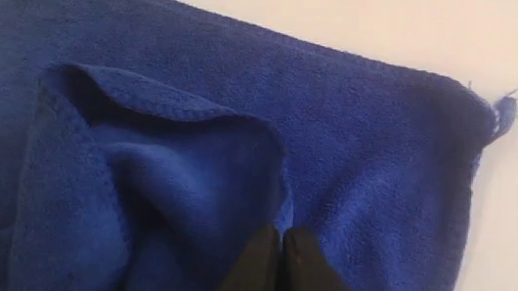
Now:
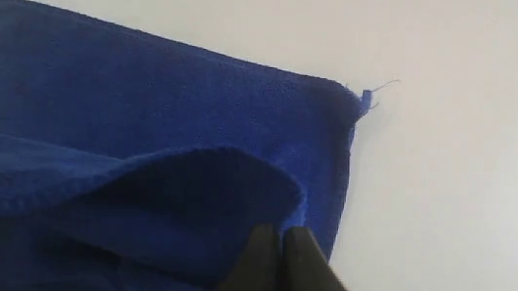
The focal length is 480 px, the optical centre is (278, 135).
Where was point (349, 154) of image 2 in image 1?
[470, 194]
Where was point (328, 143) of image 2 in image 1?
[436, 172]
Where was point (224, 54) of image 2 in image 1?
[286, 33]
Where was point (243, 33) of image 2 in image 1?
[314, 4]
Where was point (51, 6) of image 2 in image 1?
out of view
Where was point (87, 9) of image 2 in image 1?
out of view
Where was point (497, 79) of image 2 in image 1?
out of view
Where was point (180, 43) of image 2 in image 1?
[227, 17]
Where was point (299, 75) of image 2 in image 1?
[393, 67]
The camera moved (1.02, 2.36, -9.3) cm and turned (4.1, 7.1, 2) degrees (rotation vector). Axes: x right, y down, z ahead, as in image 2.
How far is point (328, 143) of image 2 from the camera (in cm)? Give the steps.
Match in image 1: (436, 172)
Lens distortion: small
With the camera's turn undone = (436, 172) rotated by (-4.1, -7.1, -2) degrees = (375, 201)
Shift in y = 201 - 143 = 58 px
Pixels from centre = 201 - 135 = 66 px
Depth = (focal length * move down - pixels from centre * move ahead) / shift = (480 * 2.36 - 66 * (-9.3)) / 58 = (1132.8 - (-613.8)) / 58 = 1746.6 / 58 = 30.1 cm
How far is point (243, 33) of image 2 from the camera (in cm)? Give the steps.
Match in image 1: (314, 4)
Lens distortion: small
With the camera's turn undone = (314, 4) rotated by (-4.1, -7.1, -2) degrees = (250, 40)
Shift in x = 250 - 243 = 7 px, too small to triangulate
Depth by eye ≈ 34.2 cm
